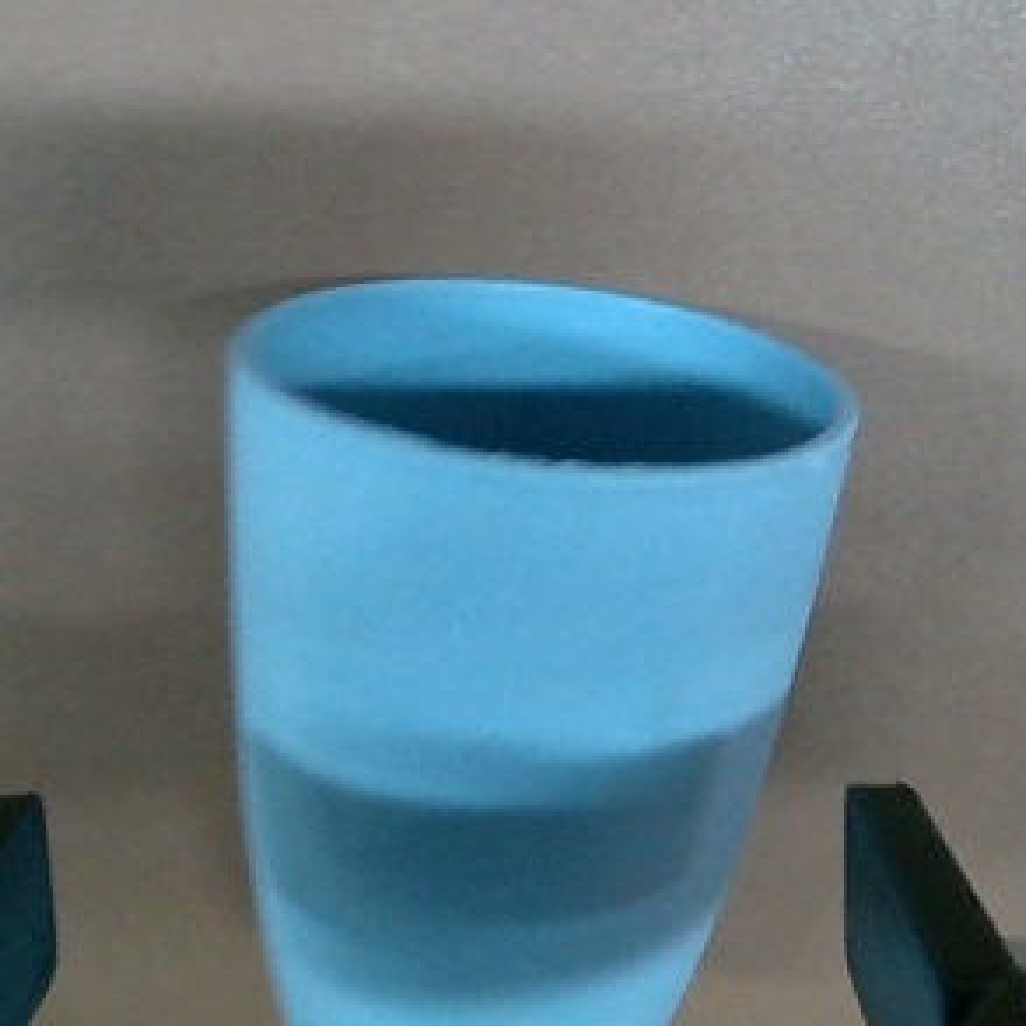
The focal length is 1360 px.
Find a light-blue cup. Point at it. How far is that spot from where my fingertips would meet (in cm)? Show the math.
Where the fingertips would meet: at (451, 824), depth ≈ 16.4 cm
Light-blue cup: at (537, 509), depth ≈ 14.7 cm
Forward = object depth - fingertip depth = 14.7 - 16.4 = -1.7 cm
Right of the fingertips ≈ 1.0 cm
Down from the fingertips ≈ -4.0 cm
Straight-line distance = sqrt(forward^2 + right^2 + down^2) = sqrt((-1.7)^2 + 1.0^2 + (-4.0)^2) = 4.5 cm
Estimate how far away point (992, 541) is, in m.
0.207
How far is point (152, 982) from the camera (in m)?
0.228
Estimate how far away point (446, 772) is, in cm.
15.8
